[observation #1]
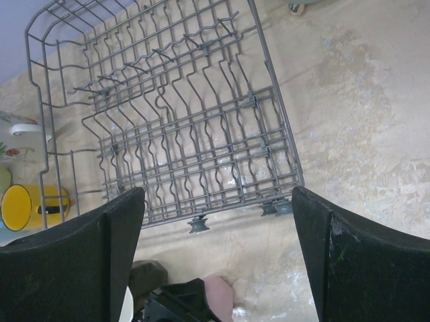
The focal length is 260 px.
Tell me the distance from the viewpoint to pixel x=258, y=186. ~0.420 m
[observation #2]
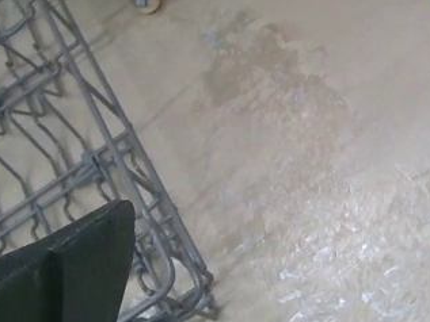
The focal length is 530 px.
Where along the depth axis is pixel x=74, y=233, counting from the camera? ~0.122 m
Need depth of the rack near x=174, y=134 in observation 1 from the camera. ~0.478 m
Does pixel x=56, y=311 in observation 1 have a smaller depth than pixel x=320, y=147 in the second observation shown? yep
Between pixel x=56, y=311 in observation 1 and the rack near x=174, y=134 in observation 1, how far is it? ~0.418 m
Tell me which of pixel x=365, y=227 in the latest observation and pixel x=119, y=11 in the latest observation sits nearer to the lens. pixel x=365, y=227 in the latest observation
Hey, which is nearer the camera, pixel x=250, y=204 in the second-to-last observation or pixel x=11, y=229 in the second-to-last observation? pixel x=250, y=204 in the second-to-last observation
